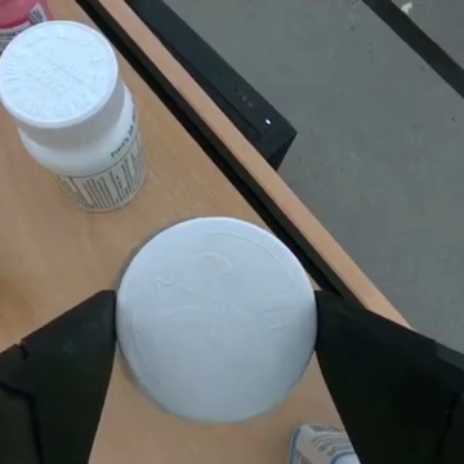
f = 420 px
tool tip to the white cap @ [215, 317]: 0.6 inches
